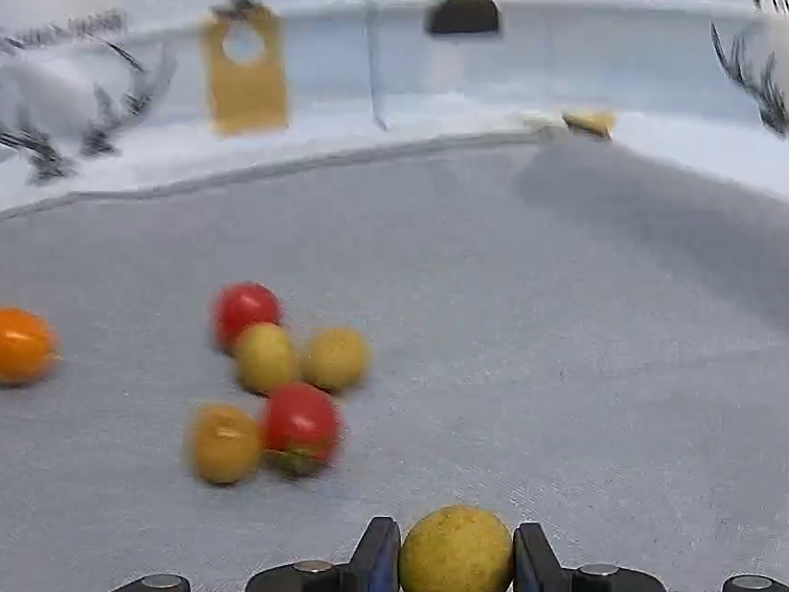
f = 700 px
> Suppose a depth-based mist overlay is applied to the picture. Which of the yellow-green fruit seen at (456, 566) or the small orange seen at (13, 341) would be hidden less by the mist?
a) the small orange
b) the yellow-green fruit
b) the yellow-green fruit
> To widen the gap between the yellow-green fruit seen at (456, 566) and the small orange seen at (13, 341) by nudging only the small orange seen at (13, 341), which side of the small orange seen at (13, 341) do you touch, left or right, in the camera's view?
a) right
b) left
a) right
> Pushing the small orange seen at (13, 341) away from the red tomato seen at (302, 420): right or left, camera view?
a) left
b) right
a) left
> Suppose the image is mirrored top-to-bottom; is the yellow-green fruit seen at (456, 566) then positioned higher in it than the red tomato seen at (302, 420)?
a) yes
b) no
a) yes
> A bar sliding in from the left side of the image would reach which one last, the red tomato seen at (302, 420) or the yellow-green fruit seen at (456, 566)?
a) the red tomato
b) the yellow-green fruit
b) the yellow-green fruit
